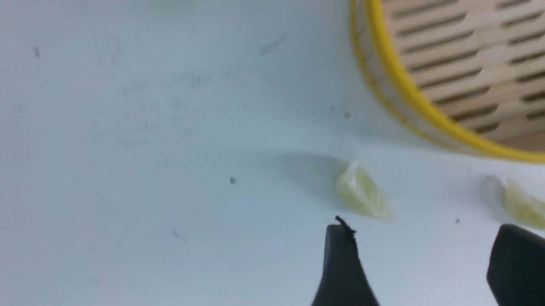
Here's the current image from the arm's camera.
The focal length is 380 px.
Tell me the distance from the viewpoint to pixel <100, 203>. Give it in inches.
11.9
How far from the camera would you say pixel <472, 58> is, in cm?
26.4
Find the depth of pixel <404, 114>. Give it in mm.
278
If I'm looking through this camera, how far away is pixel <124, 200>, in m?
0.303
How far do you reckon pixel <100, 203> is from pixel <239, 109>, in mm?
132
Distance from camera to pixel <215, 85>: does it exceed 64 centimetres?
No
